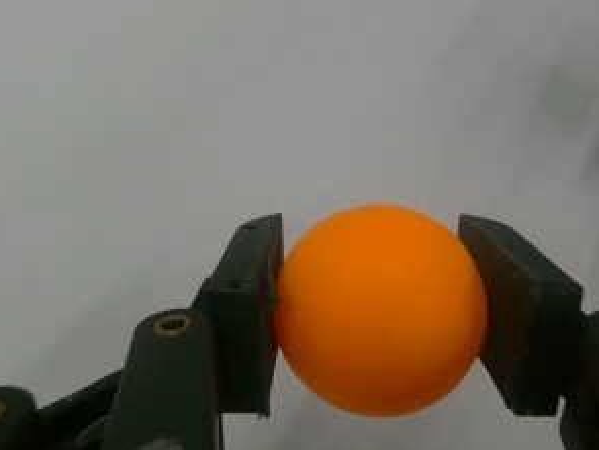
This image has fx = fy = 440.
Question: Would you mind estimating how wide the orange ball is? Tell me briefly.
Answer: That'd be about 4 centimetres.

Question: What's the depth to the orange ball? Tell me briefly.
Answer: It's roughly 8 centimetres from the lens.

